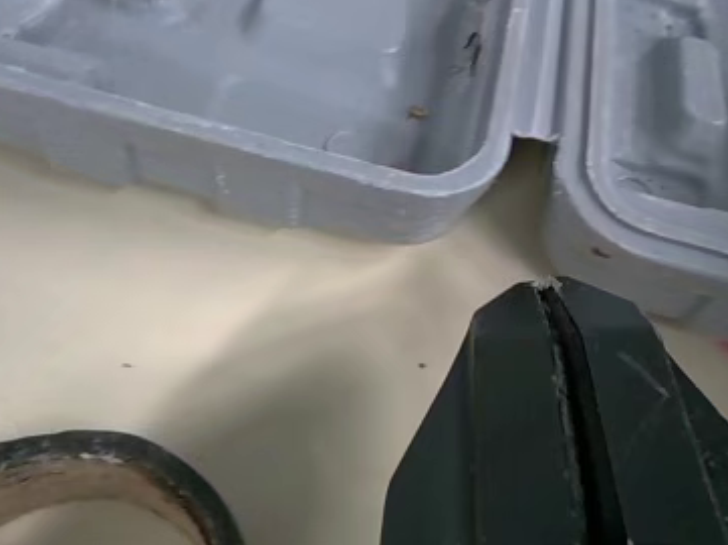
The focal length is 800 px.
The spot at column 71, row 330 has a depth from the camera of 11.4 cm.
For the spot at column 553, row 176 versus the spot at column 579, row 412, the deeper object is the spot at column 553, row 176.
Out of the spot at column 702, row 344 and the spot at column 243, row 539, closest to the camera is the spot at column 243, row 539.
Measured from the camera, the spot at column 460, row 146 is 12.4 cm away.
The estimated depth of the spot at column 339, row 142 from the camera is 13.4 cm.
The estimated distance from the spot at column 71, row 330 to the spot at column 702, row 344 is 9.7 cm.
